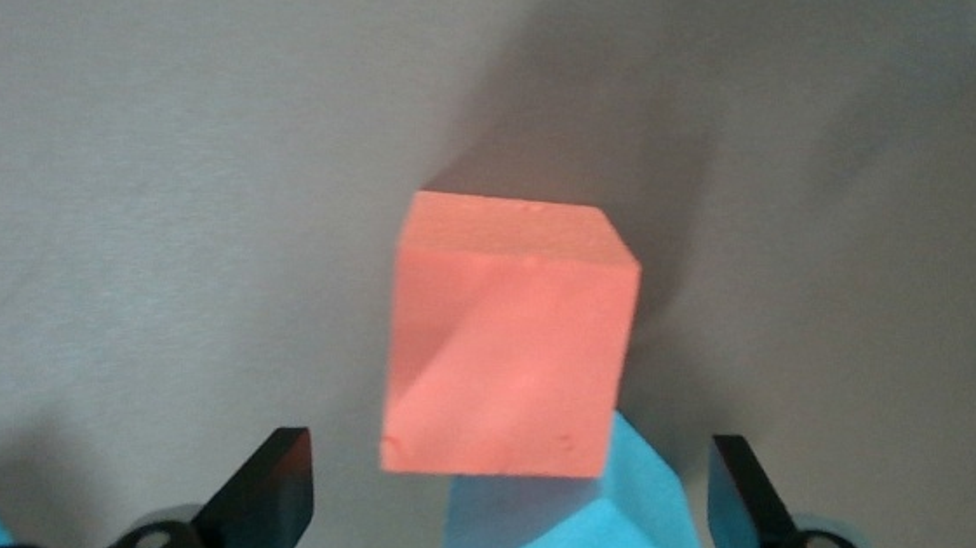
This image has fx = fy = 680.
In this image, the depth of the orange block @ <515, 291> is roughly 17cm.
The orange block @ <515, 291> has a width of 6cm.
